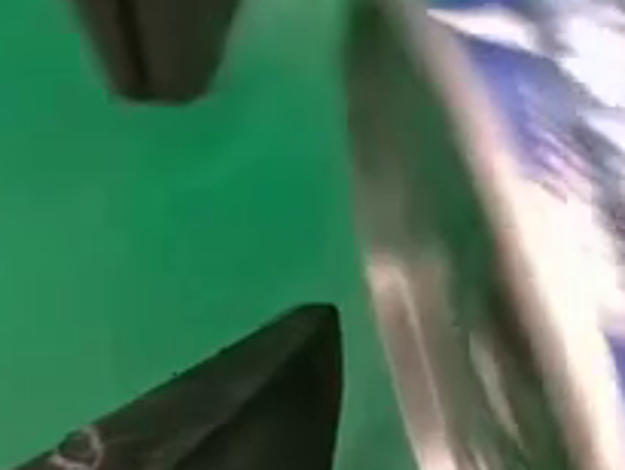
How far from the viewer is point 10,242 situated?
0.161 meters

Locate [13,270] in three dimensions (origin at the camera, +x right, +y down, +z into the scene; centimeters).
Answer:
(-4.1, 0.5, 15.9)

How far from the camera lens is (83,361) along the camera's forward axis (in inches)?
5.90

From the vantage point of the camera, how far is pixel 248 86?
0.171 m

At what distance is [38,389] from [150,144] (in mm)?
41

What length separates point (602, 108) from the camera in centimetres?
7.3

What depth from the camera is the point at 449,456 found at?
115 millimetres

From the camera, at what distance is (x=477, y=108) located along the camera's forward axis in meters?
0.074

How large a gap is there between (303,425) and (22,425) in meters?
0.064

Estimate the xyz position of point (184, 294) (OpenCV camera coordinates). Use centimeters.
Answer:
(-1.7, 0.8, 15.3)

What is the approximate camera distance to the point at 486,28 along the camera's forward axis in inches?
3.13

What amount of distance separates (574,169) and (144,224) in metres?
0.099

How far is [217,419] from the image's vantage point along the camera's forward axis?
0.266 ft

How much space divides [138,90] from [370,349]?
0.050m

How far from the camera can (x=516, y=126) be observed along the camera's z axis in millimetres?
73

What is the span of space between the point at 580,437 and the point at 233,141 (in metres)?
0.110

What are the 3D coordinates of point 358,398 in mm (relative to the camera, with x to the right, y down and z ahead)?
(7, 23, 142)

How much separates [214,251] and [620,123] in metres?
0.092
